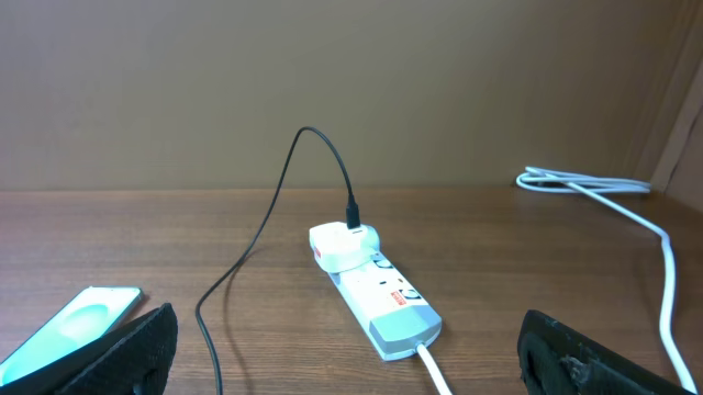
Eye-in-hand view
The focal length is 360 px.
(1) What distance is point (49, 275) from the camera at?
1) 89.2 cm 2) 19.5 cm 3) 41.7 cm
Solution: 3)
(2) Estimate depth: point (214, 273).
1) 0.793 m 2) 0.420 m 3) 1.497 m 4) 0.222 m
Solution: 2)
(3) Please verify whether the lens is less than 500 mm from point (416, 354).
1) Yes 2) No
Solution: 1)
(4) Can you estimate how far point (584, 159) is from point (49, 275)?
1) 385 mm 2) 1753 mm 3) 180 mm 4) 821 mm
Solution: 4)
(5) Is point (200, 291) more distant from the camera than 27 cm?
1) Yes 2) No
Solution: 1)
